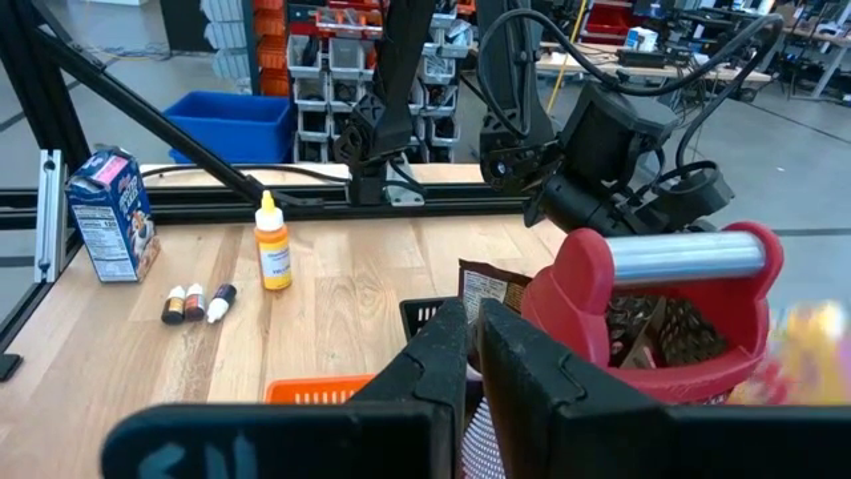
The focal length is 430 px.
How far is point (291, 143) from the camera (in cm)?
235.3
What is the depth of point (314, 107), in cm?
223.4
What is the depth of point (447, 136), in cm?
245.3
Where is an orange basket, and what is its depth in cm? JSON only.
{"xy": [326, 390], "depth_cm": 34.8}
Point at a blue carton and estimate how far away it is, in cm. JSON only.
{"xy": [104, 190], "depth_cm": 41.1}
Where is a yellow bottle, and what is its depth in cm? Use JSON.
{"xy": [270, 232], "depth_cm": 44.9}
